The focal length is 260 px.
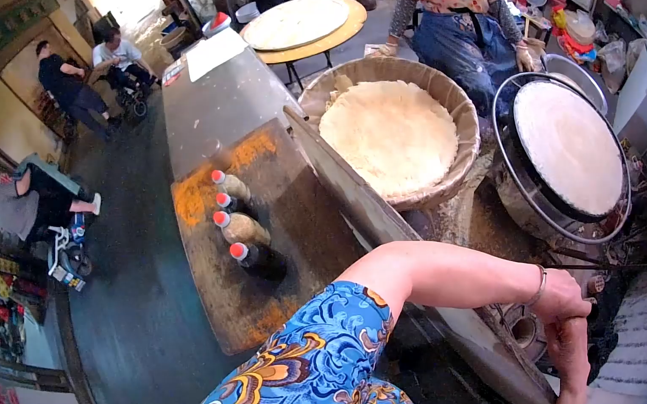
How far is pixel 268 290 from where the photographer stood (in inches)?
23.51

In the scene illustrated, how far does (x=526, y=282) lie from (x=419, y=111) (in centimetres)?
100.5

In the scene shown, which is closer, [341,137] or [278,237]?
[278,237]

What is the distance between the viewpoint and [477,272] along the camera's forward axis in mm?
260

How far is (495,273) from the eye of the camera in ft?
0.85

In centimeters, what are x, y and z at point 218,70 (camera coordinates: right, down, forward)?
(-51.5, -63.6, 108.1)

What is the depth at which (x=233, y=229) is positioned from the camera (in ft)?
1.72

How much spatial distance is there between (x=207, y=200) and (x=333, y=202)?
0.39 meters

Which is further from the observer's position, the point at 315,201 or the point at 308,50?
the point at 308,50

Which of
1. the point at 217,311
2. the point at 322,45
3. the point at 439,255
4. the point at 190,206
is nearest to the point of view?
the point at 439,255

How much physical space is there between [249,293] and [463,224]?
1018 millimetres

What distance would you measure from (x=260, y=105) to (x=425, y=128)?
2.302ft

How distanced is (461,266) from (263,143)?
66.5 centimetres

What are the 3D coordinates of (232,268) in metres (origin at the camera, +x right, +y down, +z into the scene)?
(-0.233, 0.176, 0.634)

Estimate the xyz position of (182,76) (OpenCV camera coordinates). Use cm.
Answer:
(-77.9, -67.7, 115.9)

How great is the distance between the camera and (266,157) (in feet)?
2.46

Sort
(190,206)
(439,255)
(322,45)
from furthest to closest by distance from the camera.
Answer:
(322,45), (190,206), (439,255)

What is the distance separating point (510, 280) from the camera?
256 millimetres

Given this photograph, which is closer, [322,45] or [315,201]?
[315,201]

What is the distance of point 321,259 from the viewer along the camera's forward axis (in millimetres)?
596

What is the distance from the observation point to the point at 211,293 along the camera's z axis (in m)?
0.61

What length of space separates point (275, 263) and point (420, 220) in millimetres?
858

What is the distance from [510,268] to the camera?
267 mm
